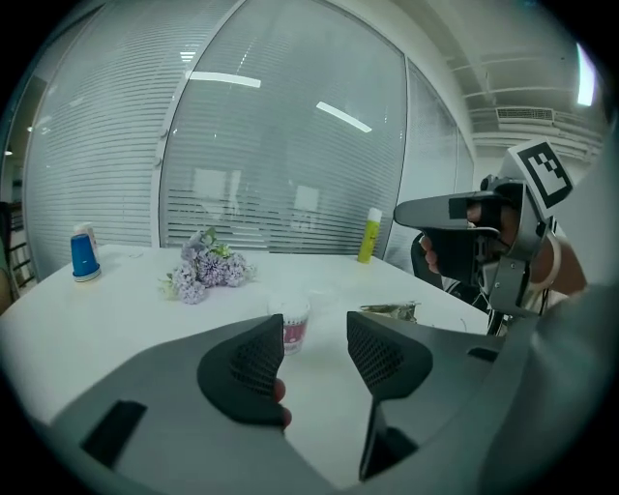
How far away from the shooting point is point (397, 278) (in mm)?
478

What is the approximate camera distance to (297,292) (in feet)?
1.04

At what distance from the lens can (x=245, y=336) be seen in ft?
0.20

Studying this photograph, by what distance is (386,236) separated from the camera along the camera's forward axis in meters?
0.80

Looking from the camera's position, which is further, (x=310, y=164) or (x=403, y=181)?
(x=403, y=181)

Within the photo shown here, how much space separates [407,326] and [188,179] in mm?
589

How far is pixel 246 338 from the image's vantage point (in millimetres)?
59

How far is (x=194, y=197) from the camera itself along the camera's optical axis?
0.39 meters

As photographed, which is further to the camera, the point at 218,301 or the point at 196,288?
the point at 218,301

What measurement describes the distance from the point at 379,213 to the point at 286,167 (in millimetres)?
403

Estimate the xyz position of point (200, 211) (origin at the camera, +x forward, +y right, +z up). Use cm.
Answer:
(41.0, -36.0, 11.1)

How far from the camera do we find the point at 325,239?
63.6 centimetres

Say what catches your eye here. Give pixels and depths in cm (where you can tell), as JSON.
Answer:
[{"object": "blue cup", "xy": [85, 256]}, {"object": "crumpled packet", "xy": [393, 312], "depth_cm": 26.6}, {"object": "cotton swab container", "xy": [293, 325], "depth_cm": 15.1}]

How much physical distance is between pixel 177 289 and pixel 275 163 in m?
0.46

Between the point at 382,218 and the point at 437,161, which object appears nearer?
the point at 382,218

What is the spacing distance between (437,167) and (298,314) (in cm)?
148.6

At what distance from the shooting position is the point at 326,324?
0.766 feet

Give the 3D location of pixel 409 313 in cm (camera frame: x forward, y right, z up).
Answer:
(25.6, 20.8, -14.5)
